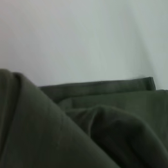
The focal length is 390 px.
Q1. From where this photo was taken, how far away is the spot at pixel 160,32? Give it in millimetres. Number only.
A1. 625

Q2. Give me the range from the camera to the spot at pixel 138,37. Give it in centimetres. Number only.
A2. 56.4

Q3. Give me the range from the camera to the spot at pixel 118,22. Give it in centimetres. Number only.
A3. 53.6

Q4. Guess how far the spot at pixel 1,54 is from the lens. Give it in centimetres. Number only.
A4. 36.2

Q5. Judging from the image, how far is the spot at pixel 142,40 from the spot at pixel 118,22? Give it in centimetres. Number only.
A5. 5.6

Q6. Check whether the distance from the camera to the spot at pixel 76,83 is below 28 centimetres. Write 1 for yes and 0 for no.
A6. 0

